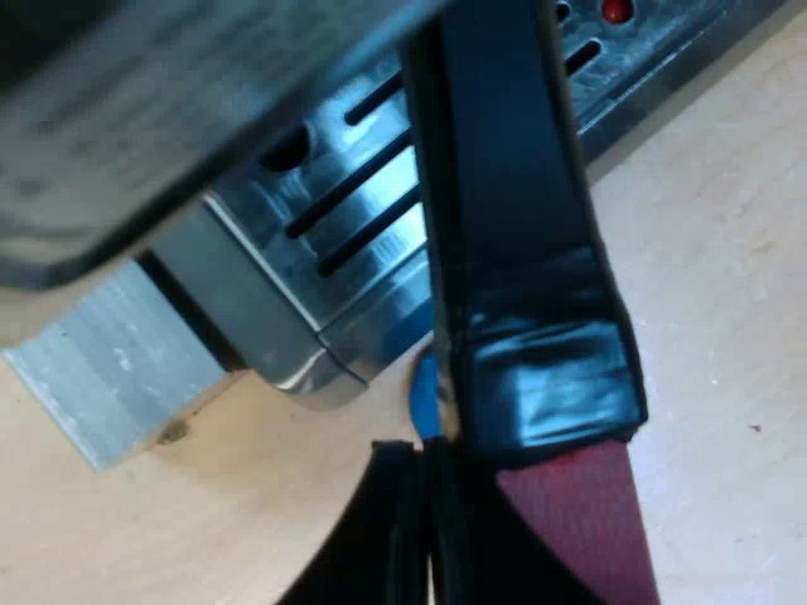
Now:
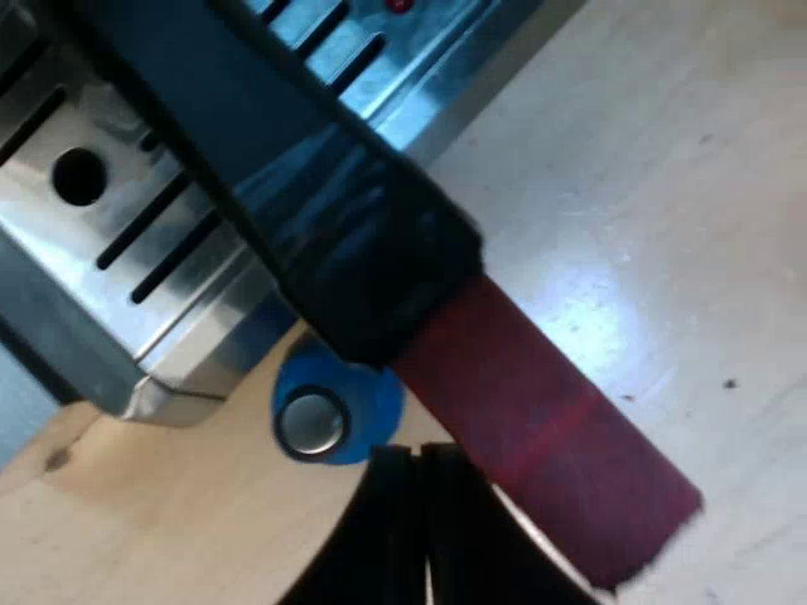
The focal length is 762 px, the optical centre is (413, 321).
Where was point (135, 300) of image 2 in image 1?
[322, 273]
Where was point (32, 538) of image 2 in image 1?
[133, 514]
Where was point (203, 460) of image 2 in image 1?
[323, 448]
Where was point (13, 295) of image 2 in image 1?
[197, 253]
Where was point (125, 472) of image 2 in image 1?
[241, 452]
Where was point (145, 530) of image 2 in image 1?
[255, 515]
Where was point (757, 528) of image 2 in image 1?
out of view
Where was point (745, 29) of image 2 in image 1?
out of view
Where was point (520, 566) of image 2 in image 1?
on the gripper
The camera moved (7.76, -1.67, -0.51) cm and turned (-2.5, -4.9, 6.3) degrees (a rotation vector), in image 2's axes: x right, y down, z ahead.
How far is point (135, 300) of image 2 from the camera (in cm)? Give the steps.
Same point in image 1: (322, 273)
Lens distortion: small
Corrected for the turn = (322, 273) rotated by (2.5, 4.9, -6.3) degrees = (381, 247)
Disparity in x = 381 - 135 = 246 px
Pixels from centre = 381 - 413 = -32 px
Depth = (focal length * move right - pixels from centre * move ahead) / disparity = (762 * 7.76 - (-32) * (-0.51)) / 246 = (5913.12 - 16.32) / 246 = 5896.8 / 246 = 24.0 cm
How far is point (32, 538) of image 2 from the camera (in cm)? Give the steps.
Same point in image 1: (133, 514)
Lens distortion: small
Corrected for the turn = (133, 514) rotated by (2.5, 4.9, -6.3) degrees = (227, 499)
Disparity in x = 227 - 32 = 195 px
Pixels from centre = 227 - 413 = -186 px
Depth = (focal length * move right - pixels from centre * move ahead) / disparity = (762 * 7.76 - (-186) * (-0.51)) / 195 = (5913.12 - 94.86) / 195 = 5818.26 / 195 = 29.8 cm
